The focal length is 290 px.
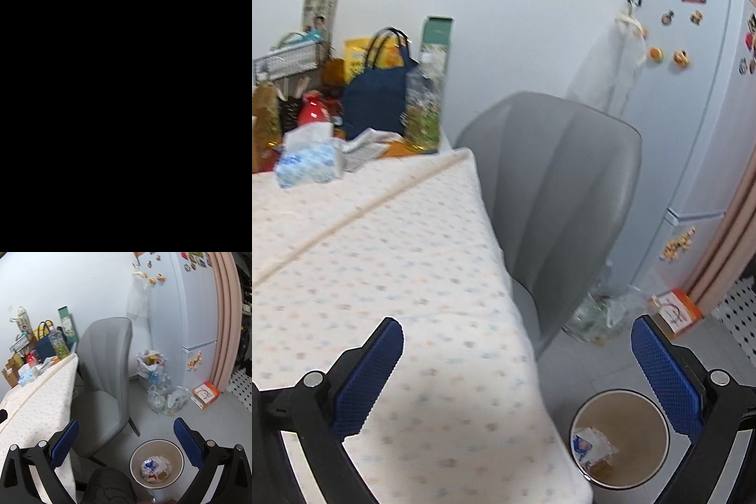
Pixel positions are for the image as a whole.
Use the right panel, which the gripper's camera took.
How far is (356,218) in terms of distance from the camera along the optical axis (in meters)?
0.399

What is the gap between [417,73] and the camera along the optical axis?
0.513 m

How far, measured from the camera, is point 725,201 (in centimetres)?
94.7

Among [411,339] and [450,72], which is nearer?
[411,339]

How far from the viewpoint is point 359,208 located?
40.3 centimetres

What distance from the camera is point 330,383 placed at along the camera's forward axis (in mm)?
67

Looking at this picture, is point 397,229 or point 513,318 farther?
point 397,229

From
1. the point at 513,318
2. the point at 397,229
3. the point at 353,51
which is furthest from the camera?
the point at 353,51

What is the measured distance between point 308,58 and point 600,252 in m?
0.973

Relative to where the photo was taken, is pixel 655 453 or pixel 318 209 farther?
pixel 655 453

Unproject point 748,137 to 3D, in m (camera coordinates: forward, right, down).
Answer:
(0.750, 0.961, -0.439)

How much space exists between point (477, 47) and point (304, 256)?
900mm

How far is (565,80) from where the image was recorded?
3.246 feet

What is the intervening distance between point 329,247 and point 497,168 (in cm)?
46.7

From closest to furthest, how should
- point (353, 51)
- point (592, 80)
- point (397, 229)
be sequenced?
point (397, 229) → point (353, 51) → point (592, 80)

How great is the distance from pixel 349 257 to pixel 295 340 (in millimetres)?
138

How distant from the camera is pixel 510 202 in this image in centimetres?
71.1

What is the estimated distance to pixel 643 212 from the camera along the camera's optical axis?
1022 mm

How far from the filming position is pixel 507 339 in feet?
0.929

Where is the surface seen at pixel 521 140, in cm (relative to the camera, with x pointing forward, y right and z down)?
(65.9, 4.1, -27.0)

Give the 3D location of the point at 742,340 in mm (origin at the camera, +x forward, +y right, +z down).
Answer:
(1150, 1345, 530)

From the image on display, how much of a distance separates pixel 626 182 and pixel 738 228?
0.956 meters

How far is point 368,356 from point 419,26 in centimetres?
104.4
